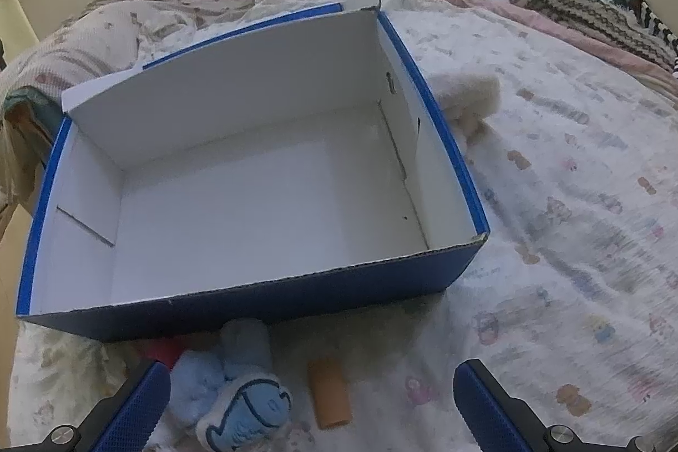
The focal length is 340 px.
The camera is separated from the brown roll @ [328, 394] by 23 cm.
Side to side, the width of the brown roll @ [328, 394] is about 3 cm.
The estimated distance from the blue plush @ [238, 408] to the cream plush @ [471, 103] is 34 cm.
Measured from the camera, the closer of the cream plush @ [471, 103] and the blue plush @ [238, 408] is the blue plush.
